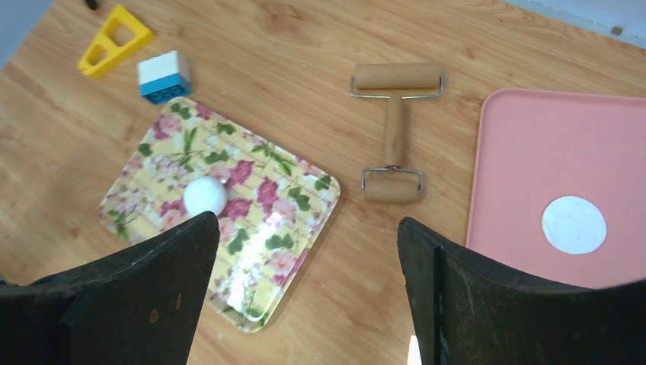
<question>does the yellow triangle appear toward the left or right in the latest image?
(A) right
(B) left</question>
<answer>(B) left</answer>
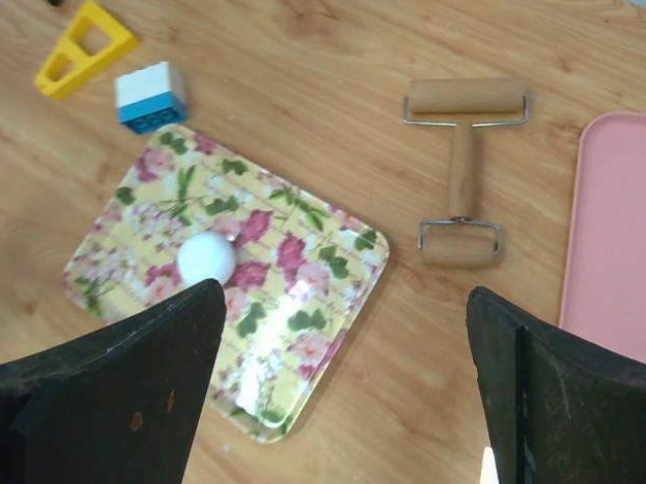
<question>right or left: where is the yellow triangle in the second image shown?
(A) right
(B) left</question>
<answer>(B) left</answer>
